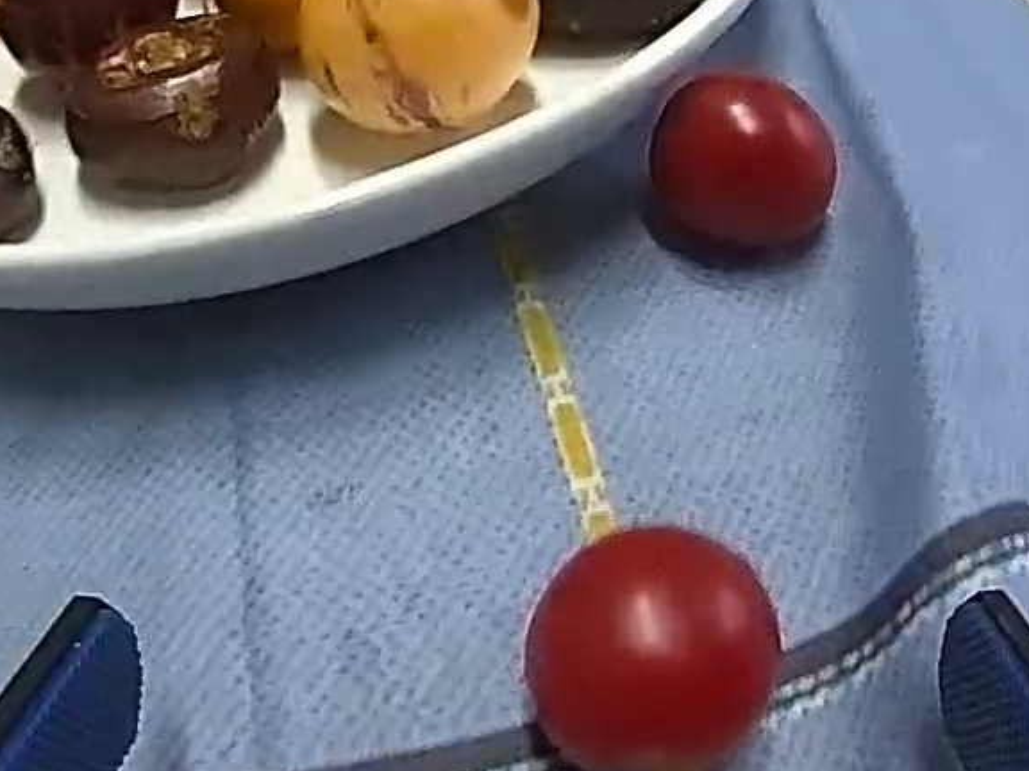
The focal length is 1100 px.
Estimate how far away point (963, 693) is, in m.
0.107
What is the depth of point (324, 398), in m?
0.176
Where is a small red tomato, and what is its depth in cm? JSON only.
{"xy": [651, 641], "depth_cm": 11.8}
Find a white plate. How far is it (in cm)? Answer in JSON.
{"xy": [334, 198], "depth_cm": 15.1}
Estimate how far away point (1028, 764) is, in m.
0.089
